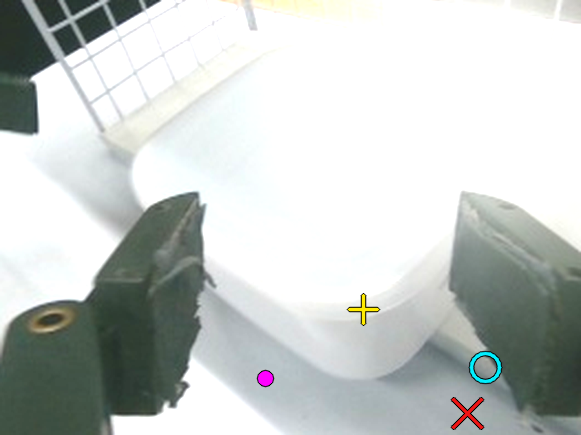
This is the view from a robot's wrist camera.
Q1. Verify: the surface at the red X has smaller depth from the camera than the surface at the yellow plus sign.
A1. nope

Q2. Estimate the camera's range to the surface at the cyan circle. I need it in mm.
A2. about 178mm

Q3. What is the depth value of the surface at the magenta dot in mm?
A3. about 202mm

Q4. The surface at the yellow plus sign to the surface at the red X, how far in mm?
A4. about 74mm

